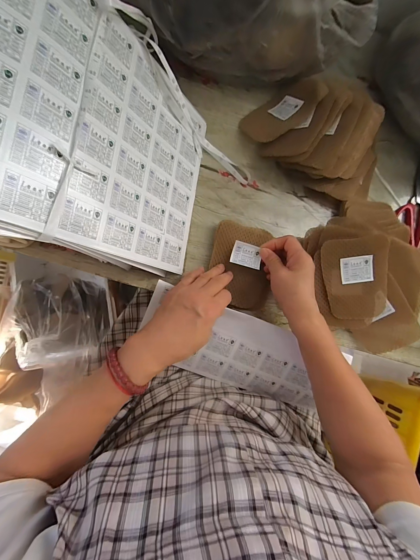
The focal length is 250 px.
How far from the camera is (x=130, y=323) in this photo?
0.402m

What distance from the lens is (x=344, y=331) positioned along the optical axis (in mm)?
416

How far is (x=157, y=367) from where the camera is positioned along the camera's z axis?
0.900ft

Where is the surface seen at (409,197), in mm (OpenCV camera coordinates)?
(376, -155, 463)

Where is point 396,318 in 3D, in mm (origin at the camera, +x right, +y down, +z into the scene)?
(300, 61, 394)

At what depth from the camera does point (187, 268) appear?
384mm

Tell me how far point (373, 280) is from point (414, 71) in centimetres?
35.6

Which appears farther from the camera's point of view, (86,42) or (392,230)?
(392,230)

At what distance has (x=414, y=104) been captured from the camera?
415 millimetres

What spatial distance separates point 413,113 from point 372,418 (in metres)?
0.494

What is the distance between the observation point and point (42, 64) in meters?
0.213

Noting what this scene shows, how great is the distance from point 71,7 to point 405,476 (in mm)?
588

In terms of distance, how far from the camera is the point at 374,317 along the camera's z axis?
0.394m

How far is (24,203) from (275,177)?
1.199ft

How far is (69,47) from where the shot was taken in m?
0.229

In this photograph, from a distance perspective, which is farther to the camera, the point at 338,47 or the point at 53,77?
the point at 338,47

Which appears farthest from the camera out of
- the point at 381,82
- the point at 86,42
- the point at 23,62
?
the point at 381,82

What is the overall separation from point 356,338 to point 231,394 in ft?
0.756

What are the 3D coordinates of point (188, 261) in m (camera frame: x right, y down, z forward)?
(-0.034, -0.029, 0.386)

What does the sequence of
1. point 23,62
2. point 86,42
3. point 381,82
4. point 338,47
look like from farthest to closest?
point 381,82 → point 338,47 → point 86,42 → point 23,62

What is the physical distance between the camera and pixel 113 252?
281mm

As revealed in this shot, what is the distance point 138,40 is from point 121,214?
0.211m

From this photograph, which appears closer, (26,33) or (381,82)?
(26,33)
